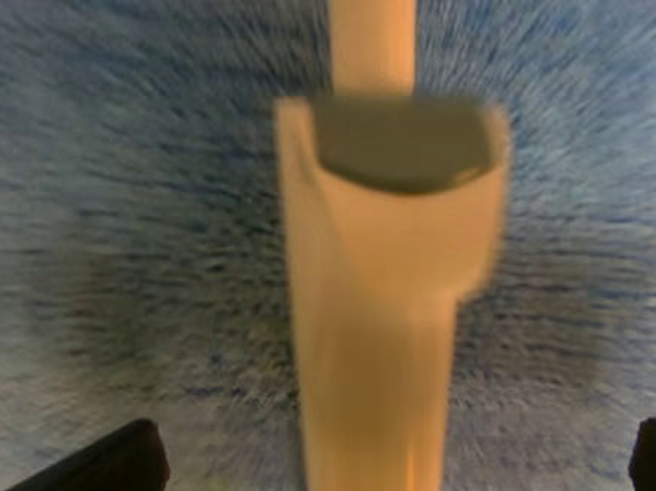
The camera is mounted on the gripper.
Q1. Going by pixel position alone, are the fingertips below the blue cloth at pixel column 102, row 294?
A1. Yes.

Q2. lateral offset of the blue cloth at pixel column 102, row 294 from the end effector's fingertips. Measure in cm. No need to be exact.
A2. Something like 6 cm to the left.

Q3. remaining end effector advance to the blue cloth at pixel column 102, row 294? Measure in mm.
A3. 13 mm from the fingertips.

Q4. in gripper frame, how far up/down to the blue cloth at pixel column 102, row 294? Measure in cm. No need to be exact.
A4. You'd move 3 cm up.

